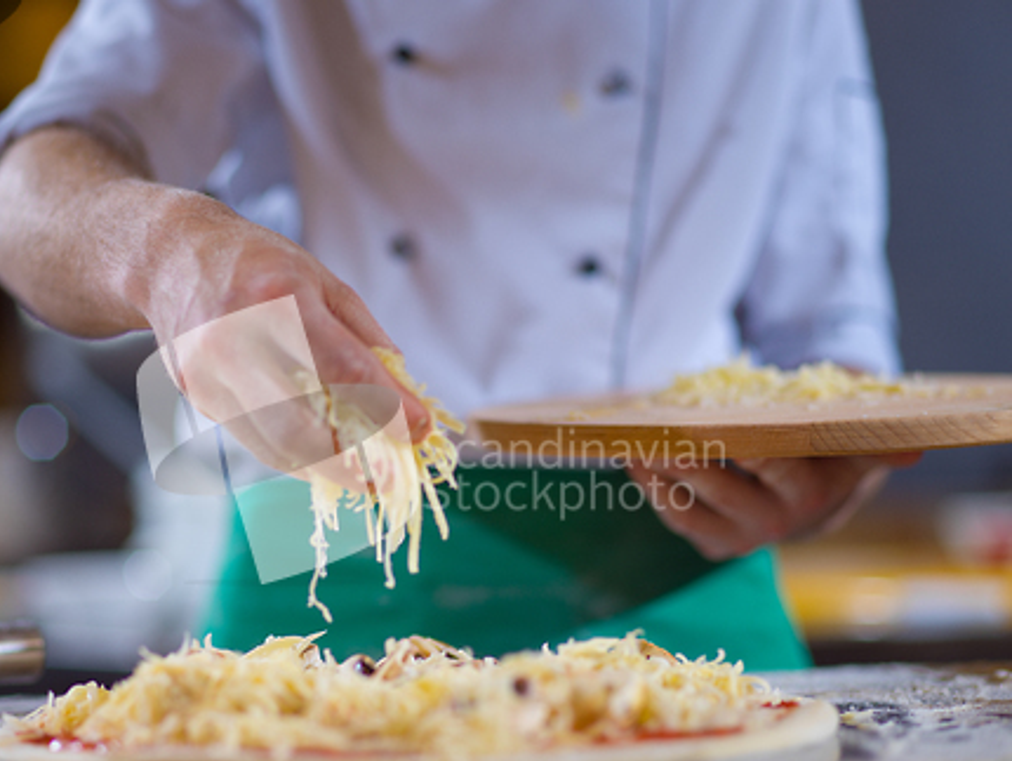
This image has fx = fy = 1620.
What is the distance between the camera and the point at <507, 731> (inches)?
The camera is separated from the point at <507, 731> by 23.2 inches.

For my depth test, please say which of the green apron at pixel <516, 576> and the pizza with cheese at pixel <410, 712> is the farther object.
Looking at the green apron at pixel <516, 576> and the pizza with cheese at pixel <410, 712>, the one further back is the green apron.

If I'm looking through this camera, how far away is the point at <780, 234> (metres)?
The point at <780, 234> has a depth from the camera of 1.018 metres.

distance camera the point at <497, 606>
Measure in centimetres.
The depth of the point at <497, 606> is 89.8 centimetres.

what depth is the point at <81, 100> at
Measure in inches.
Seen from the camera, the point at <81, 100> lies at a depth of 31.1 inches.

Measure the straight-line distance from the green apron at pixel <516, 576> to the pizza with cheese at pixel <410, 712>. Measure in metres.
The distance separating the green apron at pixel <516, 576> and the pizza with cheese at pixel <410, 712> is roughly 0.303 metres.

